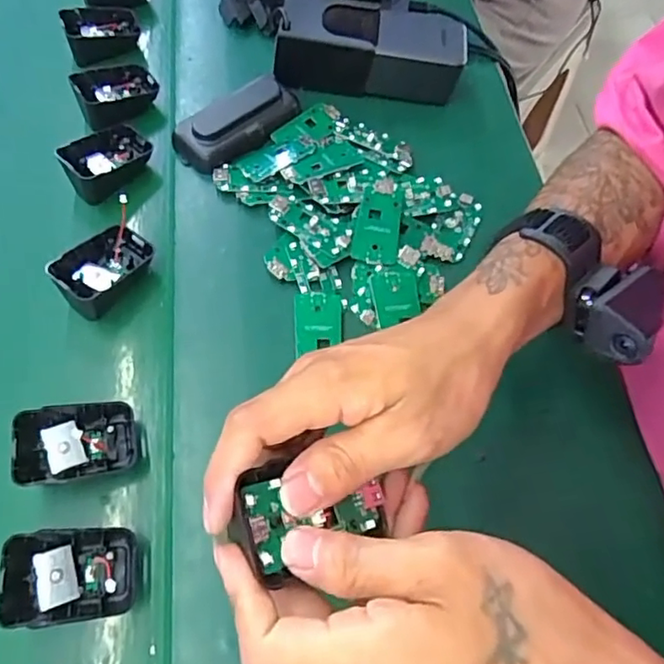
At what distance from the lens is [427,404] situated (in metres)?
0.25

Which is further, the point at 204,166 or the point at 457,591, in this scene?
the point at 204,166

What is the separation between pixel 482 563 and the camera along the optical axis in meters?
0.23

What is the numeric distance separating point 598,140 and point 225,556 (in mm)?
325

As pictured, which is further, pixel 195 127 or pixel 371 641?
pixel 195 127

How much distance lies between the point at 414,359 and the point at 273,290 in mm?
179

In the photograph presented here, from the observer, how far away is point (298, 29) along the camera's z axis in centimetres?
44.6

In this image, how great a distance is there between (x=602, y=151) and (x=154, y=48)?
1.297 ft

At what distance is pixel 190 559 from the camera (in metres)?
0.34

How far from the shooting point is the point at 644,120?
361 mm

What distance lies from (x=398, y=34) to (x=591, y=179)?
211 millimetres

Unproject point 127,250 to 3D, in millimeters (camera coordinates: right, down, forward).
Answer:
(-153, -61, 415)

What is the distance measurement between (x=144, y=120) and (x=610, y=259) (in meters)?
0.37

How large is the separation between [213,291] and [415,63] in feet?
0.82

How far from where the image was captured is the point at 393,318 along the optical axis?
41.3 cm

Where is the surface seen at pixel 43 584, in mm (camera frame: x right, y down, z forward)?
(-157, 135, 319)

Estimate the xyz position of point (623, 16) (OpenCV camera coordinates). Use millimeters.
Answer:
(821, -900, 1655)

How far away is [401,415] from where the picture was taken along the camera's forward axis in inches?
9.86

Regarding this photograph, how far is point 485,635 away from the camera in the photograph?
21.4cm

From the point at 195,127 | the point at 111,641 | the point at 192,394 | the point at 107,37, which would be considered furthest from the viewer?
the point at 107,37

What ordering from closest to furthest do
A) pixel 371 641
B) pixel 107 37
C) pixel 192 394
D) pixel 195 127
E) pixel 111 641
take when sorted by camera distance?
pixel 371 641 < pixel 111 641 < pixel 192 394 < pixel 195 127 < pixel 107 37

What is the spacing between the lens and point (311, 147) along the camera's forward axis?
0.45m

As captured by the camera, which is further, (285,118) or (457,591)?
(285,118)
